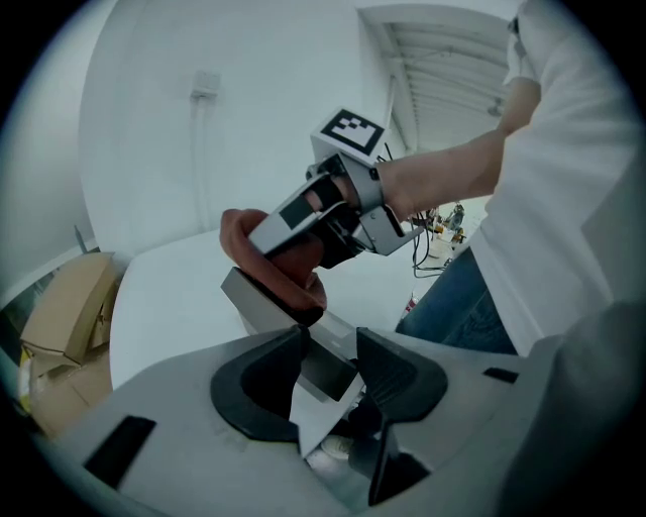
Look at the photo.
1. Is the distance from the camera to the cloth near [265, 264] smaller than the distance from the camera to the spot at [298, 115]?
yep
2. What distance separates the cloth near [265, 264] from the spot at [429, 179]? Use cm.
Best guess: 19.0 cm.
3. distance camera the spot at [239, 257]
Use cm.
About 12.6 cm from the camera.
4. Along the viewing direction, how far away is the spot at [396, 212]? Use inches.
6.1 in, roughly.
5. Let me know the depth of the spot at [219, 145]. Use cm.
Looks like 39.3 cm.
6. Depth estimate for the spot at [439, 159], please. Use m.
Maybe 0.129 m.
